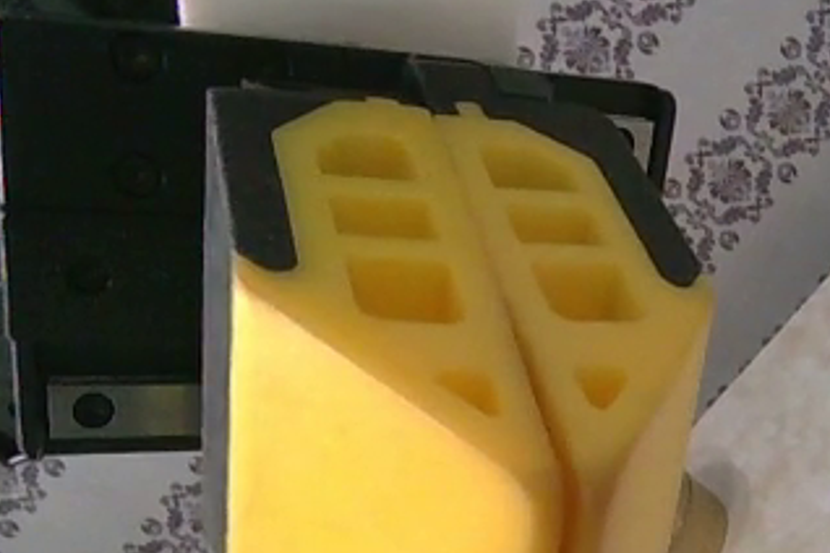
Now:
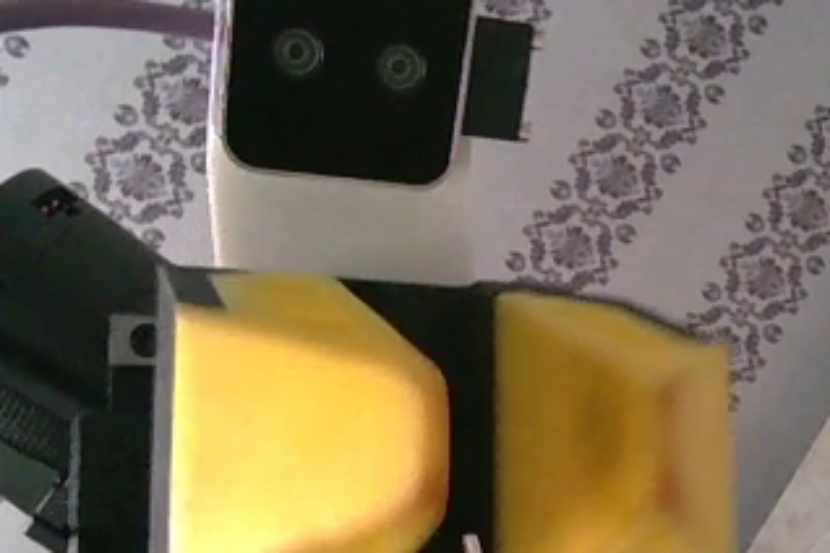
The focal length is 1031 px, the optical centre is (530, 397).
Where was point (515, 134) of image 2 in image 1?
moved
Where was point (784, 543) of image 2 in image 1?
[819, 331]
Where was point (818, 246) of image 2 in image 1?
out of view
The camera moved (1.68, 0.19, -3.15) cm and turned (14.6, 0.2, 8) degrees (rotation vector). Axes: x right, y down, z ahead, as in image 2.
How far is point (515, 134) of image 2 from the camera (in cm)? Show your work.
In image 1: it moved, so can't triangulate
Estimated depth ≈ 19.5 cm
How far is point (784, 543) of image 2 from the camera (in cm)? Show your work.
In image 1: (819, 331)
Lens distortion: small
Without the rotation = (819, 331) rotated by (-14.6, -0.2, -8) degrees = (825, 555)
Disparity in x = 825 − 784 = 41 px
Pixels from centre = 825 − 530 = 295 px
Depth = (focal length × move right − pixels from centre × move ahead) / disparity = (1031 × 1.68 − 295 × (-3.15)) / 41 = (1732.08 − (-929.25)) / 41 = 2661.33 / 41 = 64.9 cm
